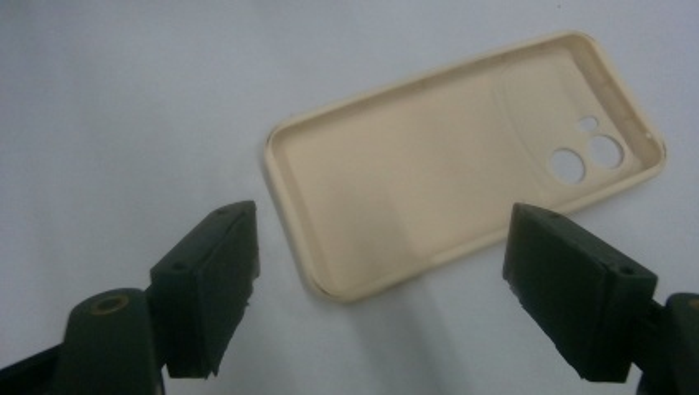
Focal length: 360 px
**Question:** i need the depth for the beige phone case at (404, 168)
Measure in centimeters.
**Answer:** approx. 16.3 centimeters

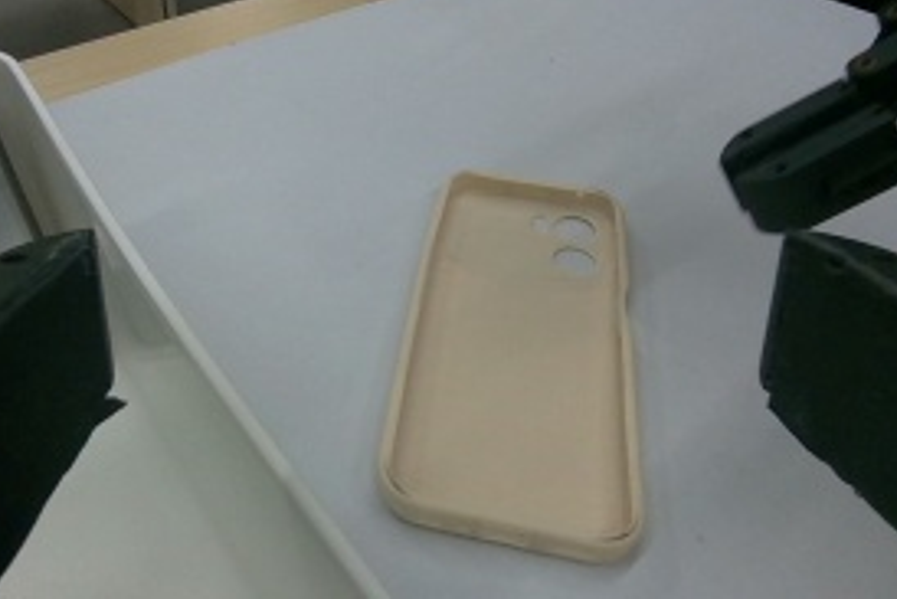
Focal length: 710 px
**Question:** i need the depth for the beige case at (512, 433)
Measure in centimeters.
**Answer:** approx. 24.0 centimeters

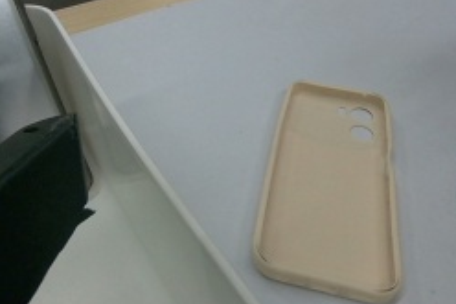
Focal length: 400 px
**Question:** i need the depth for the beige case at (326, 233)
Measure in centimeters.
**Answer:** approx. 23.7 centimeters

